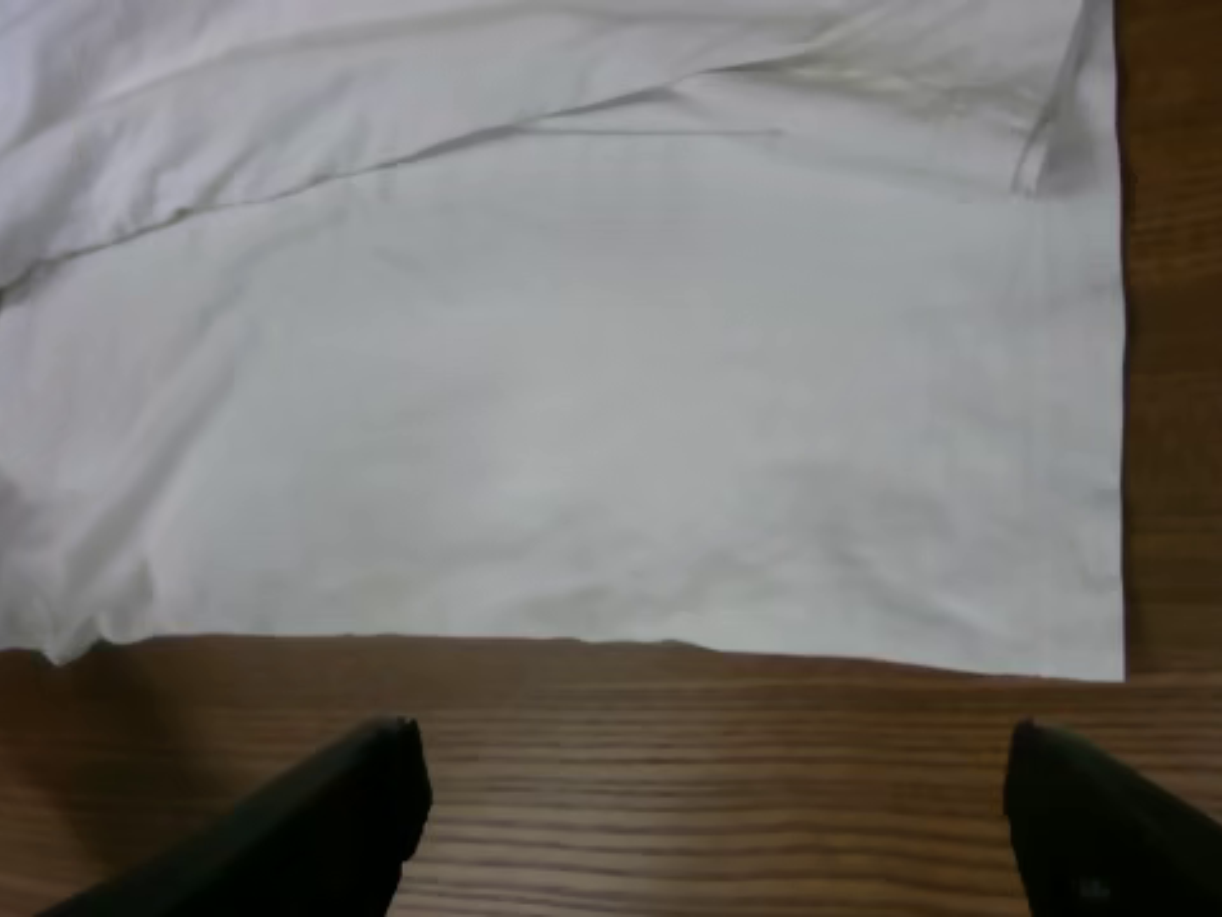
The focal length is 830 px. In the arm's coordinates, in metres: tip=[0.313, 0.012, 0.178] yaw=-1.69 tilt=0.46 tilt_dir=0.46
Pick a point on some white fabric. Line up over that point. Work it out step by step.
White fabric: at (625, 355)
Spot straight below the gripper: (868, 535)
Error right in the image ≈ -0.088 m
Error up in the image ≈ 0.061 m
Image right, in the arm's axes = (cos(yaw), sin(yaw)) = (cos(-1.69), sin(-1.69)) = (-0.119, -0.993)
Image up, in the arm's axes = (-sin(yaw), cos(yaw)) = (0.993, -0.119)
Move = error right × image right + error up × image up = -0.088 × (-0.119, -0.993) + 0.061 × (0.993, -0.119) = (0.071, 0.080) m
Goal = tip + move = (0.313, 0.012) + (0.071, 0.080) = (0.384, 0.092) m
Length of the move = √(0.071² + 0.080²) = 0.107 m
Lined up already (within 0.02 m)? 0.107 ≥ 0.02, so no
